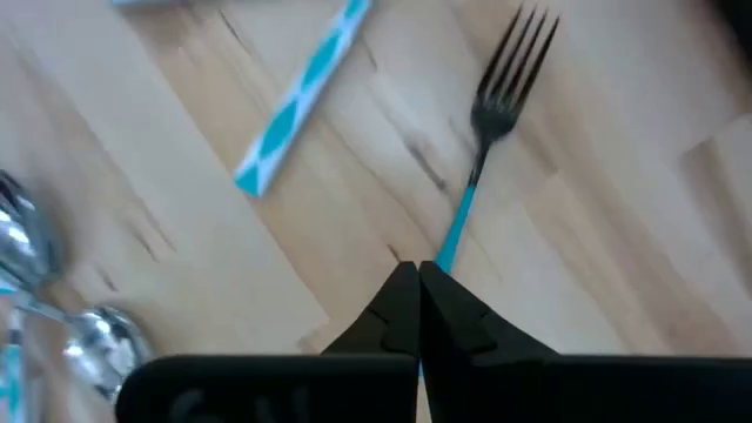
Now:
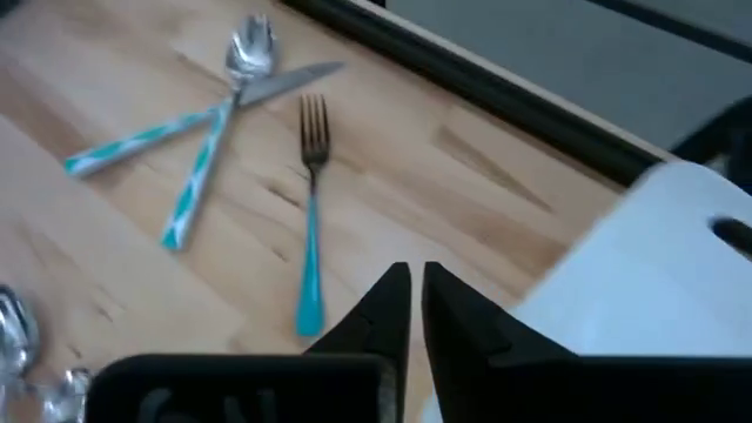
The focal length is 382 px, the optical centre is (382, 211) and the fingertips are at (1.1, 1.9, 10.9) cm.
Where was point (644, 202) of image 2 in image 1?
out of view
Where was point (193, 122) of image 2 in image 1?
out of view
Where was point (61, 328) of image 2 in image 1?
[87, 239]
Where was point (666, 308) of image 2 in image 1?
out of view
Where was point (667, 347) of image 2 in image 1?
out of view
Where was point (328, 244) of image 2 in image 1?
[466, 264]
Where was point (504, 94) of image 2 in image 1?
out of view
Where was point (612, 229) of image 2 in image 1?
out of view
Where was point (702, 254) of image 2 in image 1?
out of view
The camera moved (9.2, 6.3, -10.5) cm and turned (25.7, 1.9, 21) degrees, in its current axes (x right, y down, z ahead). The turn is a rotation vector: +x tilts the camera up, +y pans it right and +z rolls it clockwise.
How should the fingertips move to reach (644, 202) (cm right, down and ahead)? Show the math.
Match in image 1: out of view, so can't triangulate
Estimated depth ≈ 25.3 cm
Right of the camera ≈ 17.6 cm
Down from the camera ≈ -0.6 cm
From the fingertips = (right, down, depth) - fingertips = (17.6, -0.6, 25.3) - (1.1, 1.9, 10.9) = (16.5, -2.5, 14.4) cm
Is that point where the fingertips would close? no
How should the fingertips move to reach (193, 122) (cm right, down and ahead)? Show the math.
Match in image 1: out of view, so can't triangulate
Estimated depth ≈ 29.5 cm
Right of the camera = (x - centre x) · depth / focal length = (193 - 382) · 29.5 / 382 = -14.6 cm
Down from the camera = (y - centre y) · depth / focal length = (122 - 211) · 29.5 / 382 = -6.9 cm
From the fingertips = (right, down, depth) - fingertips = (-14.6, -6.9, 29.5) - (1.1, 1.9, 10.9) = (-15.7, -8.8, 18.6) cm
Is that point where the fingertips would close? no
